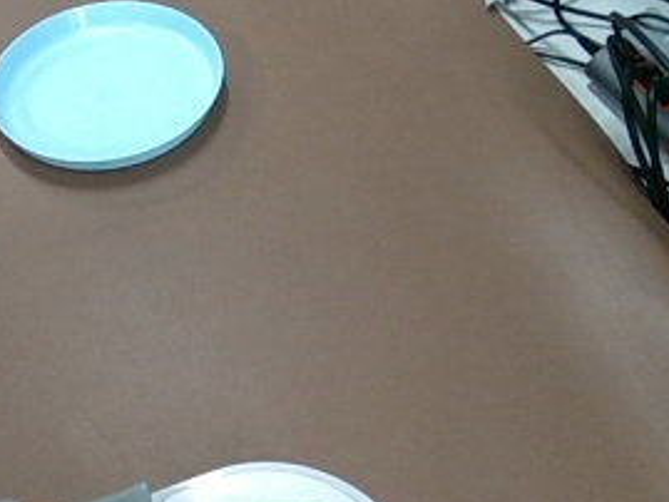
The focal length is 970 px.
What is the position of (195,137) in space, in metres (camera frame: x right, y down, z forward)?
(-0.108, -0.087, 0.731)

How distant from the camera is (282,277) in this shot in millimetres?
651

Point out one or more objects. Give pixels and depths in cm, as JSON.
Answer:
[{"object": "blue plate", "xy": [108, 85], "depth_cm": 76.1}]

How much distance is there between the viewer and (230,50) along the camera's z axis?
0.79m

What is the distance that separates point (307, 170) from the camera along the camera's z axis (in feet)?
2.34

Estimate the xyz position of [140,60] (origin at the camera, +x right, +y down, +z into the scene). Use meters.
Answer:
(-0.160, -0.156, 0.778)

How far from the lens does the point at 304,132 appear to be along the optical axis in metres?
0.73

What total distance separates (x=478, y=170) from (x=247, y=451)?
0.906 ft

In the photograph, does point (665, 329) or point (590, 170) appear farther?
point (590, 170)

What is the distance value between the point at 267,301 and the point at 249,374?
0.06 metres

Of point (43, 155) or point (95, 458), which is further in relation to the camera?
point (43, 155)

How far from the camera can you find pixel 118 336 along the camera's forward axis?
0.62 m

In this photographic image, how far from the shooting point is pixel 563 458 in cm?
57.6

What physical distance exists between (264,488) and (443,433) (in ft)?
0.70

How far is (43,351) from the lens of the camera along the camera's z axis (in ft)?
1.99

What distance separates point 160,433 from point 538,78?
1.350ft

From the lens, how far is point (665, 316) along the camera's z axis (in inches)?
25.26

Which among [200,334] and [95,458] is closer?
[95,458]
